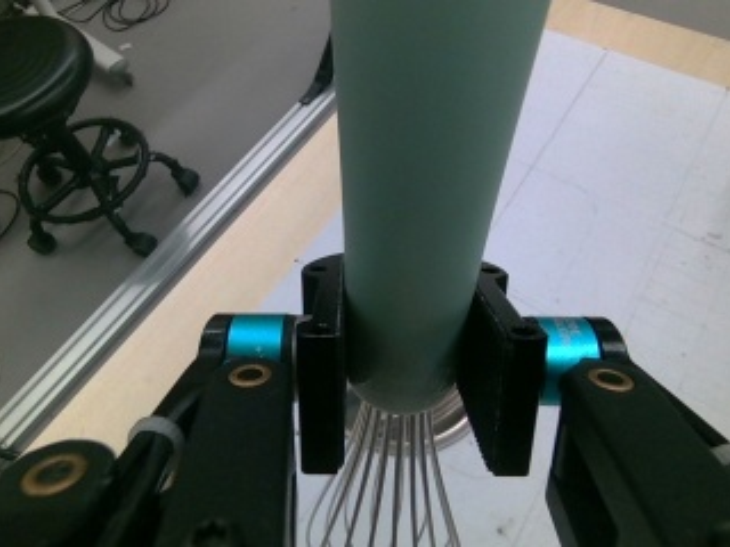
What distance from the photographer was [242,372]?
0.071 metres

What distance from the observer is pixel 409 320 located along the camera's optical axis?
87 millimetres

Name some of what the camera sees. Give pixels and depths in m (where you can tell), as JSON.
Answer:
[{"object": "wires", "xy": [398, 479]}, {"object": "handle", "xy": [427, 172], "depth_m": 0.067}]

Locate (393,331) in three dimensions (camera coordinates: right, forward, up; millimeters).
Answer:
(5, 89, -10)

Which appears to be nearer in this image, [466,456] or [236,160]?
[466,456]

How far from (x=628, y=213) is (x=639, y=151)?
0.075 m

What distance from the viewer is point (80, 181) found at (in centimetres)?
119.9

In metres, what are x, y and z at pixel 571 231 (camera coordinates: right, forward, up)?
(0.181, 0.438, 0.037)

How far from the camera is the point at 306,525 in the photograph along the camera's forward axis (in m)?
0.335

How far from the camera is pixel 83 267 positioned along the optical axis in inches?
48.91

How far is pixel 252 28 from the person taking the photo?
163.3cm

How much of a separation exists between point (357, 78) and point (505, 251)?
0.389 metres

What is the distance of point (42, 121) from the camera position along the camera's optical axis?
0.906 m

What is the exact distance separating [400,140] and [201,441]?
1.73 inches

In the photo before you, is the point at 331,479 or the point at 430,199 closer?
the point at 430,199

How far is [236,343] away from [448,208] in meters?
0.040

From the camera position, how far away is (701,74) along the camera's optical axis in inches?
20.97

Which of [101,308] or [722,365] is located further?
[101,308]
